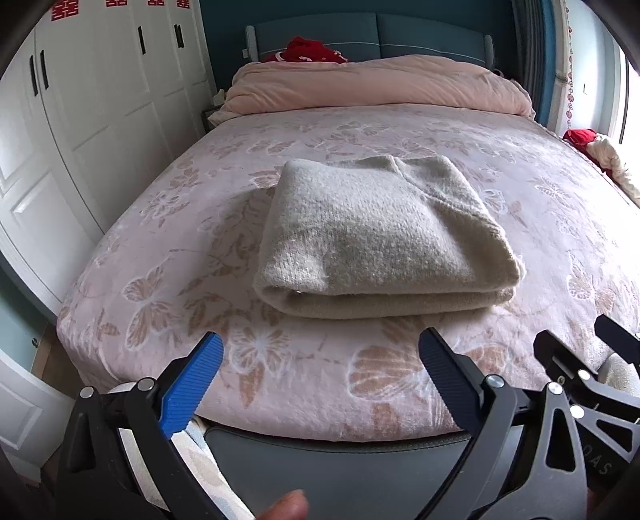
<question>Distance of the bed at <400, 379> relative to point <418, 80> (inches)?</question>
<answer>47.1 inches.</answer>
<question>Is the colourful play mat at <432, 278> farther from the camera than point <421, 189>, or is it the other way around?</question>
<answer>No colourful play mat in view.</answer>
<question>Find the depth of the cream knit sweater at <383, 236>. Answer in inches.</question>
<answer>8.3 inches.</answer>
